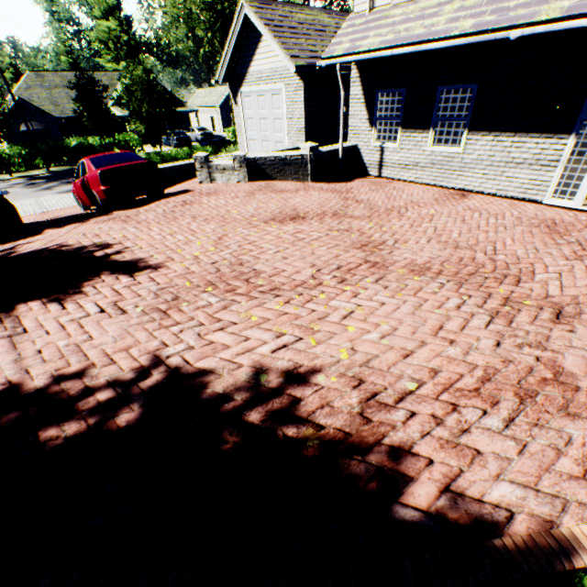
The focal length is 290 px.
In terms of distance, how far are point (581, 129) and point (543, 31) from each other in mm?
8541

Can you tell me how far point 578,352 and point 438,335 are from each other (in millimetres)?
1449

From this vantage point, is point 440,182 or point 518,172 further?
point 440,182

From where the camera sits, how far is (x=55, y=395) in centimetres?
290

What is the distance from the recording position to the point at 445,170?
346 inches

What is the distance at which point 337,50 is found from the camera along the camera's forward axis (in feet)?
28.3

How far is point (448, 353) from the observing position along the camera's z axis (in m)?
3.23

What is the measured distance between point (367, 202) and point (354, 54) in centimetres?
419

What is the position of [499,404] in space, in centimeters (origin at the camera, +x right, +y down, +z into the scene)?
(190, 102, 271)

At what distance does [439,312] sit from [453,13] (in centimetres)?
742

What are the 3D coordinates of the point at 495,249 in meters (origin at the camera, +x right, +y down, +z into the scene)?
(3.77, -0.83, 5.47)

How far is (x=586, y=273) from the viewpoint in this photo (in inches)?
183

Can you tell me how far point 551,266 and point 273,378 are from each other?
505 cm

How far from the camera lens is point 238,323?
3.69m

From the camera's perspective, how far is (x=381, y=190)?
9.05m

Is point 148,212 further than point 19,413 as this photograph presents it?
Yes

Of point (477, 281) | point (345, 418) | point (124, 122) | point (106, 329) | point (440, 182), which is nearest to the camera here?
point (345, 418)

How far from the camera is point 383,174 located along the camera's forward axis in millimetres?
10336

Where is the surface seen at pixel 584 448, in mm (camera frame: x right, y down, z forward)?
(2341, 1250, 2359)

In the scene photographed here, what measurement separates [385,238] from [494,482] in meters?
4.54

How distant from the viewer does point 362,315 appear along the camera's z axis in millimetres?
3816

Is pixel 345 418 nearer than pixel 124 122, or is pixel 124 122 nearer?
pixel 345 418

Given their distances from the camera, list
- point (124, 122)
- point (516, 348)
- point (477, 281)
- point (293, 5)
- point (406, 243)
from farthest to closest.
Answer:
point (124, 122)
point (293, 5)
point (406, 243)
point (477, 281)
point (516, 348)
